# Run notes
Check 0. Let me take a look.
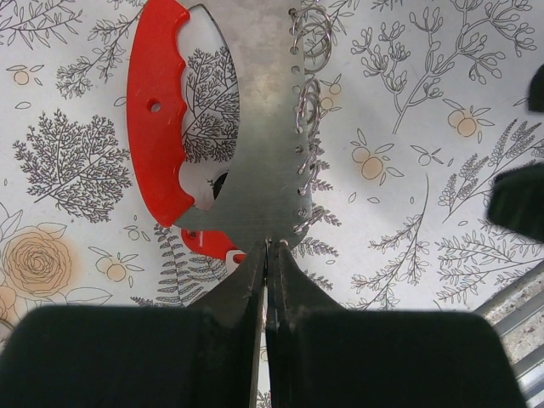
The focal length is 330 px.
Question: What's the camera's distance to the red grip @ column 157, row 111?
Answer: I'd estimate 17.0 centimetres.

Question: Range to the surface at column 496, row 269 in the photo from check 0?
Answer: Its depth is about 19.5 centimetres.

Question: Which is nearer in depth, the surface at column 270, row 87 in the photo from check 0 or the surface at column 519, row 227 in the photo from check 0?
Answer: That's the surface at column 519, row 227 in the photo from check 0.

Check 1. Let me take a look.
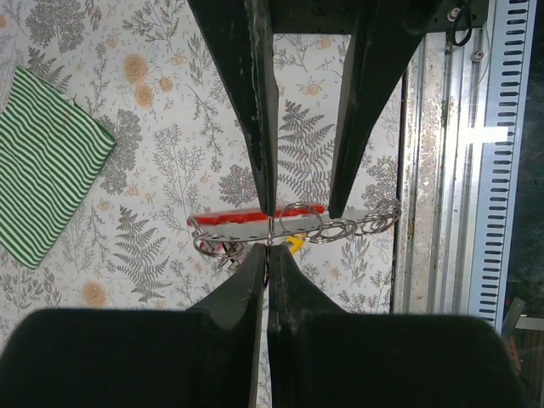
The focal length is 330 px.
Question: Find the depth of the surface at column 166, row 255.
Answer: Roughly 50.6 centimetres.

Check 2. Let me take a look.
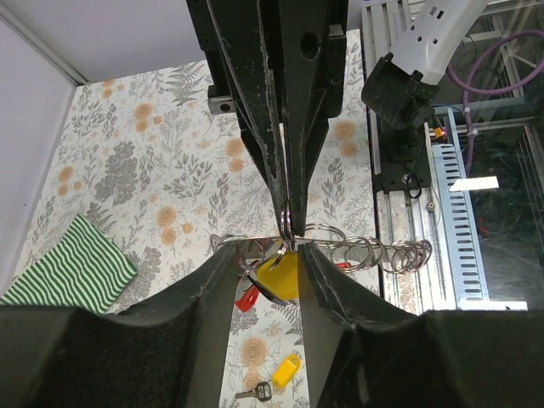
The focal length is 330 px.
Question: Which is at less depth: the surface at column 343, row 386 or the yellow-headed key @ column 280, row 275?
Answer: The surface at column 343, row 386 is nearer the lens.

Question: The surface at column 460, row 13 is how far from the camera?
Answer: 35.7 centimetres, roughly.

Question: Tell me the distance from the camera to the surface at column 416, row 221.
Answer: I'd say 48.4 centimetres.

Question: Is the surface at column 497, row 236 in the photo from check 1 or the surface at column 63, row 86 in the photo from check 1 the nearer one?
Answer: The surface at column 497, row 236 in the photo from check 1 is the nearer one.

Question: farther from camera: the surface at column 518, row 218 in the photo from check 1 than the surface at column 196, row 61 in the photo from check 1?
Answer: no

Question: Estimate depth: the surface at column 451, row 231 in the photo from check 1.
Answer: 40.9 centimetres from the camera.

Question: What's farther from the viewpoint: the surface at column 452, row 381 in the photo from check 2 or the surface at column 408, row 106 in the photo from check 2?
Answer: I think the surface at column 408, row 106 in the photo from check 2.

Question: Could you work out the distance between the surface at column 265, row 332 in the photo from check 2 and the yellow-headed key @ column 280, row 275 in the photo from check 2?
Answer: ~35.6 centimetres

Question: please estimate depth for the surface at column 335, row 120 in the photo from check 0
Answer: The camera is 18.1 centimetres from the surface at column 335, row 120 in the photo from check 0.

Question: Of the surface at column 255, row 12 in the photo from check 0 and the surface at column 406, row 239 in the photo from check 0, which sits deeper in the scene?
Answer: The surface at column 406, row 239 in the photo from check 0 is further away.

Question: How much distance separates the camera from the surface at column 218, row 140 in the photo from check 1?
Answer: I'd estimate 46.2 centimetres.

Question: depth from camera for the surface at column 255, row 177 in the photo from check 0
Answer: Approximately 16.9 centimetres.

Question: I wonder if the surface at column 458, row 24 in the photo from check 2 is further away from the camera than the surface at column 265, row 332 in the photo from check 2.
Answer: no

